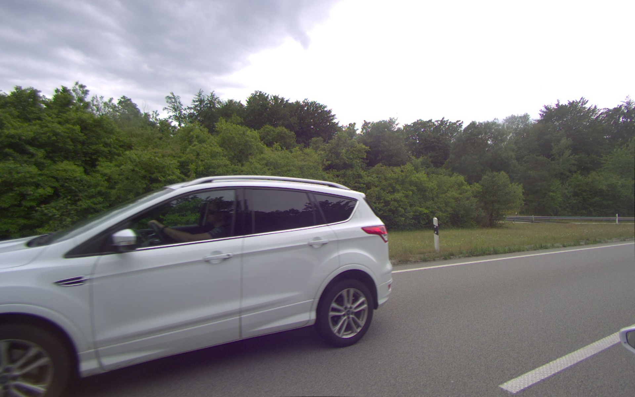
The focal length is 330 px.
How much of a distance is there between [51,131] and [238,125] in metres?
8.72

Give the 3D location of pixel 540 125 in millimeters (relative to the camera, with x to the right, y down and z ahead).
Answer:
(42413, -13852, 62521)

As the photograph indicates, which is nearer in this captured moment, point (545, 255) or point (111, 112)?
point (545, 255)

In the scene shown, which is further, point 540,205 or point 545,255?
point 540,205

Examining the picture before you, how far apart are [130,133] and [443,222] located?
59.0 feet

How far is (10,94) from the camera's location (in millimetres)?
14503

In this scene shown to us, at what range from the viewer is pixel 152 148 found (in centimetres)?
1561

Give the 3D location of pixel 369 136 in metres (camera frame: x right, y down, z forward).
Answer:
(9.72, -12.03, 63.42)

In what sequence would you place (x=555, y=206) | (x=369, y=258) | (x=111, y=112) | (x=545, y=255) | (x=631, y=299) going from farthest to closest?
(x=555, y=206)
(x=111, y=112)
(x=545, y=255)
(x=631, y=299)
(x=369, y=258)

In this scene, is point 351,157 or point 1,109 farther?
point 351,157

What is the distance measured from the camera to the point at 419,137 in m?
67.4

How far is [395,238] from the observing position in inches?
148

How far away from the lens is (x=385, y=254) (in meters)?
3.65

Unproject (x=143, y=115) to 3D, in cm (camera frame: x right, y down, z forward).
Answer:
(-1143, -530, 2112)

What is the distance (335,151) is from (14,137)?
1731 centimetres

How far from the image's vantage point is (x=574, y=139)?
6286 centimetres

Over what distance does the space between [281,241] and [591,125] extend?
81.1m

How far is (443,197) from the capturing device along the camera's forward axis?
91.2ft

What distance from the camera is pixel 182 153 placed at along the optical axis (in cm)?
1583

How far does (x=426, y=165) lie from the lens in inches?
2200

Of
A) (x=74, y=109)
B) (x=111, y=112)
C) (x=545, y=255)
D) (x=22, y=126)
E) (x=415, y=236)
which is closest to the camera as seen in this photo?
(x=415, y=236)

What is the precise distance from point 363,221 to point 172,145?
52.3 ft

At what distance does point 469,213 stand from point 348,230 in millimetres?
25975
